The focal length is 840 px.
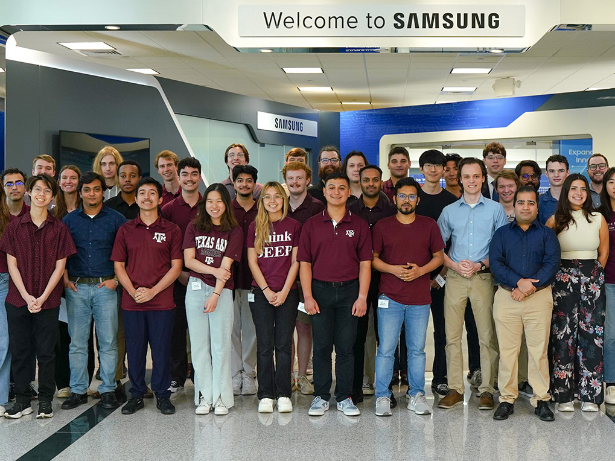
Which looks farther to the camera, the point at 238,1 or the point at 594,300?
the point at 238,1

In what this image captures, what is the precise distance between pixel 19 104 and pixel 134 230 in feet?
13.3

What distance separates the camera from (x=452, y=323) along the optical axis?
5.35 metres

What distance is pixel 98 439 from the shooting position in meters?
4.79

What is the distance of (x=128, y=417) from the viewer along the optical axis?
5290 millimetres

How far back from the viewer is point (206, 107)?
36.6 ft

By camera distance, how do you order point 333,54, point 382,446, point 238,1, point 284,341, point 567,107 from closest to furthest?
point 382,446 < point 284,341 < point 238,1 < point 333,54 < point 567,107

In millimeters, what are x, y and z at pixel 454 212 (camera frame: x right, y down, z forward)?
(941, -114, 5310)

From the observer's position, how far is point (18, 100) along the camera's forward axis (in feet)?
28.7

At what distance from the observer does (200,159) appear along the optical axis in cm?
1098

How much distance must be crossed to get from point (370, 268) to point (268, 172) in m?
6.99

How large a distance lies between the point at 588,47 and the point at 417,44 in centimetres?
257

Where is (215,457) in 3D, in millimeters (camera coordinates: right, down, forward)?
(-469, 1165, 4355)

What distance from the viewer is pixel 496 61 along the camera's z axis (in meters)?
9.16

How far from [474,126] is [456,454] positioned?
7.48m

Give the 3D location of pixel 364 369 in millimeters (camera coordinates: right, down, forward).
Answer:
(407, 979, 5875)

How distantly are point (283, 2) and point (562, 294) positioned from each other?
10.7 feet

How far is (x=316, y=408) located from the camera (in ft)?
17.1

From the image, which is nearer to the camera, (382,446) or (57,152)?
(382,446)

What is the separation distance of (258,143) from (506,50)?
5651 mm

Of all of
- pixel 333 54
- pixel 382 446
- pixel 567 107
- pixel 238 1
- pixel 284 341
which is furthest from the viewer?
pixel 567 107

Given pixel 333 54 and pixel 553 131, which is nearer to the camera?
pixel 333 54

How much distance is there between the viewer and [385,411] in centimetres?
516
